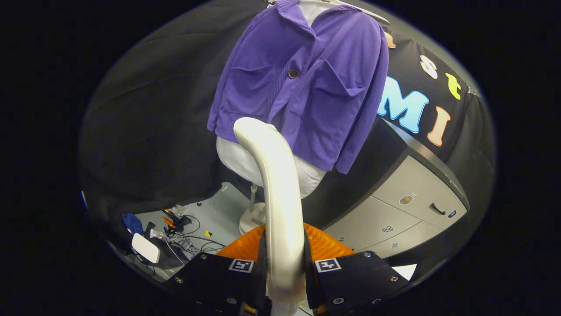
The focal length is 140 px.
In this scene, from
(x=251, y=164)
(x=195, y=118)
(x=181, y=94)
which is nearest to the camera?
(x=251, y=164)

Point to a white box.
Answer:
(145, 248)

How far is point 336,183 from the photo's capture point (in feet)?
1.368

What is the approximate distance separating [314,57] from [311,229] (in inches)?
11.11

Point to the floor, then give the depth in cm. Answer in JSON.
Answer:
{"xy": [219, 210], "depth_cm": 95.3}

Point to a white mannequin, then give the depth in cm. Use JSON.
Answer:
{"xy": [239, 160], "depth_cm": 35.4}

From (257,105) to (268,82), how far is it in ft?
0.200

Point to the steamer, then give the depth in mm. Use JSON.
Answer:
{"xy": [280, 210], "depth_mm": 106}

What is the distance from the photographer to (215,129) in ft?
1.098

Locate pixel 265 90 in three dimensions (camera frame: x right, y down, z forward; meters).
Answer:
(-0.039, -0.166, 0.249)

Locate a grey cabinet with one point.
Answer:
[411,198]

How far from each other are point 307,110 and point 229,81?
0.663 ft

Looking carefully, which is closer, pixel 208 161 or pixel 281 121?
pixel 281 121

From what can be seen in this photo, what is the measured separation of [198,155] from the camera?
2.714 feet

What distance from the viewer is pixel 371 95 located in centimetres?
21.1

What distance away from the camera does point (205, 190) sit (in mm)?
1021

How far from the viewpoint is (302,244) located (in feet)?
0.311

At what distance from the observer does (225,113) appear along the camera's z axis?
1.002ft

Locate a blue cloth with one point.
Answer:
[133, 222]

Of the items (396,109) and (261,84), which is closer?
(261,84)

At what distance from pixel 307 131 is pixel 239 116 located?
0.157 m

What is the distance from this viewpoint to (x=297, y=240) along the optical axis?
0.095 m

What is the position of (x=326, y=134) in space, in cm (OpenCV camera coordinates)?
(7.8, -6.3, 26.0)
